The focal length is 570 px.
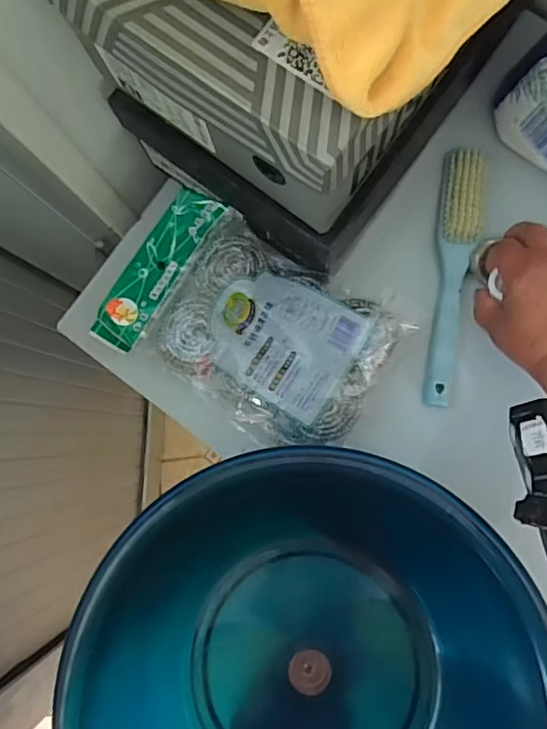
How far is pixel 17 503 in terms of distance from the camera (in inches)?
23.30

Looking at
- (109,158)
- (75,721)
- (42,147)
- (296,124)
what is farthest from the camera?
(109,158)

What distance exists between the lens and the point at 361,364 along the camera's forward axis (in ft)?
1.487

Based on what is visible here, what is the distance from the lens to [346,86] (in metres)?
0.267

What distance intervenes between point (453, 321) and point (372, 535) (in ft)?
0.643

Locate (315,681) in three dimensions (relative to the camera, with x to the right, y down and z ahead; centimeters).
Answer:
(3.5, 26.2, 46.8)

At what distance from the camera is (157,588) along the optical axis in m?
0.439

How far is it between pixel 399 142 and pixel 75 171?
0.265m

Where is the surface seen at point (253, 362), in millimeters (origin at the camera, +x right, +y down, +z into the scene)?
(-16, -1, 457)

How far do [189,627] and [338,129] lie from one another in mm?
402

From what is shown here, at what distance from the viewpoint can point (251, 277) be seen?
1.514 ft

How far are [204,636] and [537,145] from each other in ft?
1.629

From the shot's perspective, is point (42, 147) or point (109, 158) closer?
point (42, 147)

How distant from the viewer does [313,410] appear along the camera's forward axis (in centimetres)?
45.2

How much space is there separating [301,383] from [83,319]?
0.231 m

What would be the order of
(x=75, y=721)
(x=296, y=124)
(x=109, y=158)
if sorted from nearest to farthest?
(x=296, y=124)
(x=75, y=721)
(x=109, y=158)

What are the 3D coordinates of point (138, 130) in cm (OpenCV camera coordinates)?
(-10.7, -18.5, 44.7)

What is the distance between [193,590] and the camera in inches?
18.54

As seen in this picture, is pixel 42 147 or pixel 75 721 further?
pixel 42 147

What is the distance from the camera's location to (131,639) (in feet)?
1.390

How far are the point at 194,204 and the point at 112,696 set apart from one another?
375 millimetres

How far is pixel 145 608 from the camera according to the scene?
1.416 ft

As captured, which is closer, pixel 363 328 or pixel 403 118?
pixel 403 118
